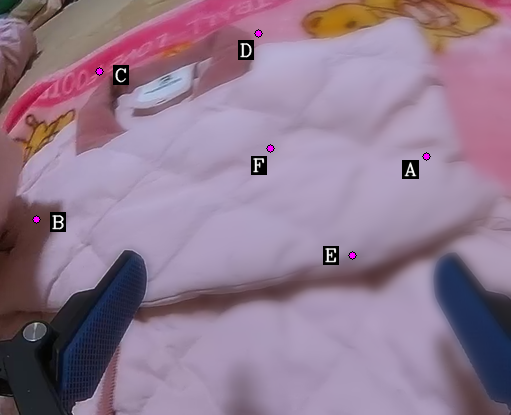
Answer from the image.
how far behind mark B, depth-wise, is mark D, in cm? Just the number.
13.8
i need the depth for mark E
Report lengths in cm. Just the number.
17.4
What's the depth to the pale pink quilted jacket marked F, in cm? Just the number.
23.9
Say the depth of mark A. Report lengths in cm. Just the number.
18.5
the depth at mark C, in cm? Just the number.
58.0
